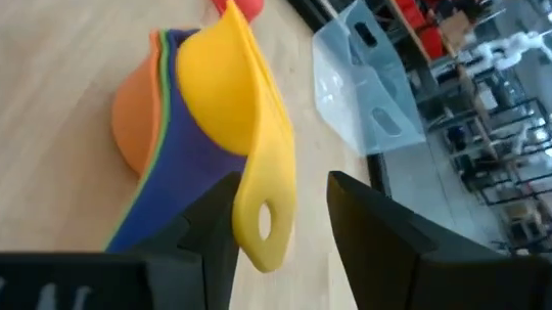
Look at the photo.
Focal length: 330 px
Question: For alignment with the orange cup, would you move the gripper left or right? Return JSON.
Answer: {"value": "left"}

Question: Up or down relative to the camera picture to get the arm pointing at the orange cup? Return JSON.
Answer: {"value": "up"}

